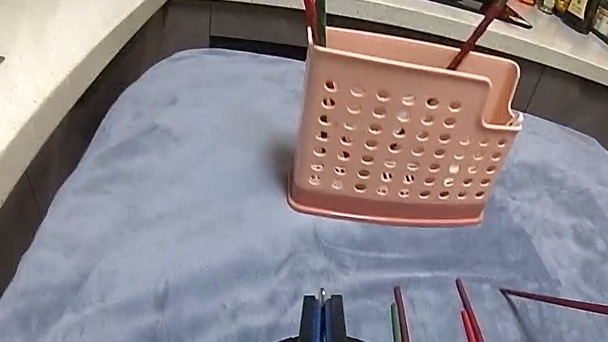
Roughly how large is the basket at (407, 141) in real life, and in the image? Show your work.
Actual size ~ 15.9 cm
Edges: (395, 224), (421, 42)
Apparent size = sqrt((421 - 395)**2 + (224 - 42)**2) = 184 px
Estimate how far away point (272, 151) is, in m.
0.429
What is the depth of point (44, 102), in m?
0.353
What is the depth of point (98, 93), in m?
0.491
